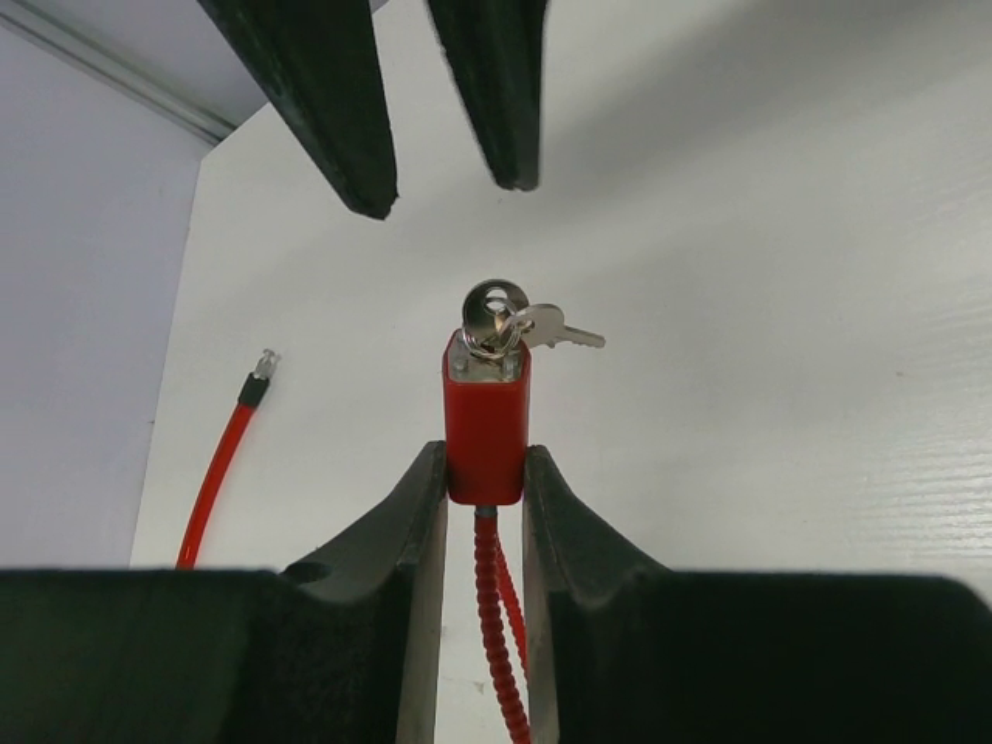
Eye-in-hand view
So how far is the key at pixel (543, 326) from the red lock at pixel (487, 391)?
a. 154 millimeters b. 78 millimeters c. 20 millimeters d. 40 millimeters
c
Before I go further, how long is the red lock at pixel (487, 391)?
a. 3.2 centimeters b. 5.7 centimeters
a
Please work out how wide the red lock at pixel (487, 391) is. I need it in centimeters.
1.7 centimeters
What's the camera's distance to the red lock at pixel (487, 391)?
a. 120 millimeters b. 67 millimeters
a
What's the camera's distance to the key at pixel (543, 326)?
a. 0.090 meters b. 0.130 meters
b
